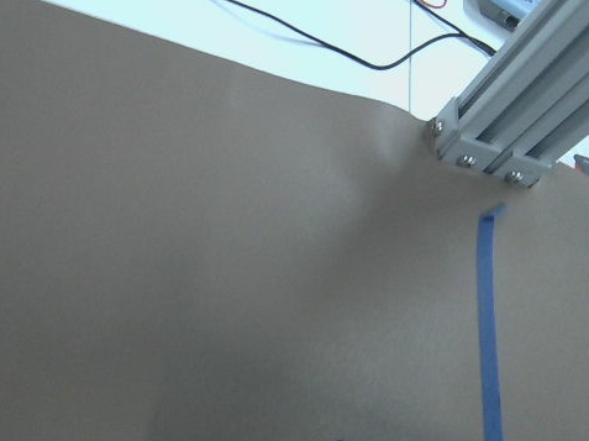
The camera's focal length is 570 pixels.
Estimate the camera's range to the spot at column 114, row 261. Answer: Somewhere near 264 millimeters.
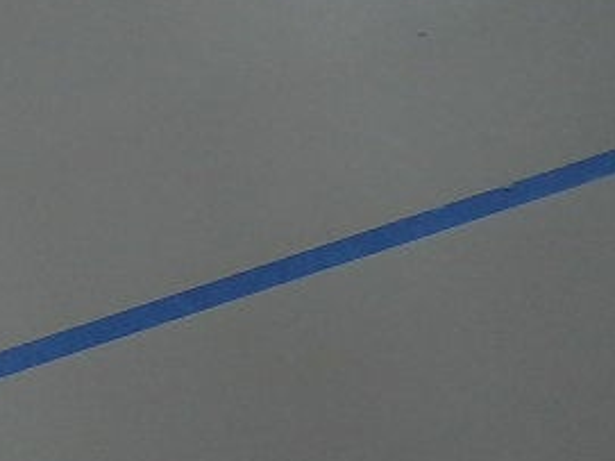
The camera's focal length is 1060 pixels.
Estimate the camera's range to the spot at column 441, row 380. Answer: Somewhere near 448 millimeters.
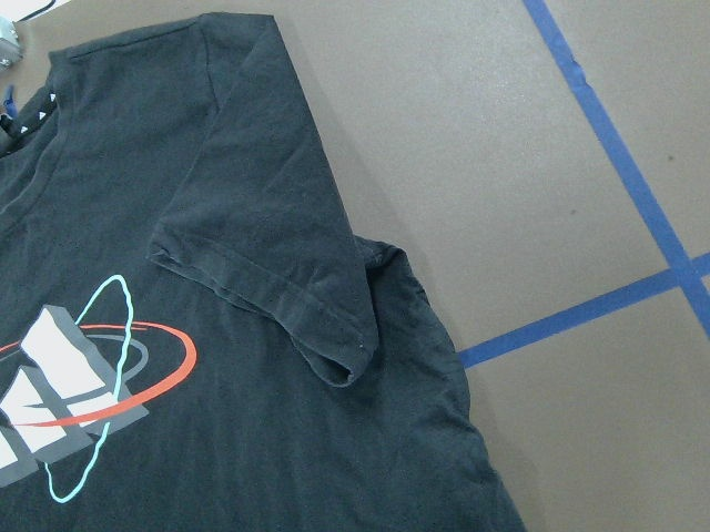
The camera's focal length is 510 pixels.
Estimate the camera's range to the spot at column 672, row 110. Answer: Somewhere near 273 millimeters.
